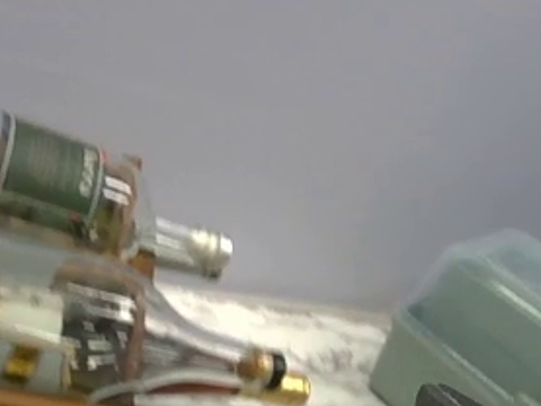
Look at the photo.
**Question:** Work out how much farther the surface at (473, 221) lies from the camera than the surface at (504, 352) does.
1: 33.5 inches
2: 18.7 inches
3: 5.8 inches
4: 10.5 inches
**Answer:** 4

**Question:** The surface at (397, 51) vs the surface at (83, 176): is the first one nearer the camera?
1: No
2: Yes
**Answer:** 1

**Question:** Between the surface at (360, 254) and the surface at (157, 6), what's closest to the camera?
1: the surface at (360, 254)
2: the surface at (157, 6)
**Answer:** 2

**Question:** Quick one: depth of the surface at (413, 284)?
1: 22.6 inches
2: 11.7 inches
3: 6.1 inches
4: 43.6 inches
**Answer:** 4

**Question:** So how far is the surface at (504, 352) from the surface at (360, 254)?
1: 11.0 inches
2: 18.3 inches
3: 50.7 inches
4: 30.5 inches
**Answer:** 1

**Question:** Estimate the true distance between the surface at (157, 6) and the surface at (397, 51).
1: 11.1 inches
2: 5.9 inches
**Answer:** 1

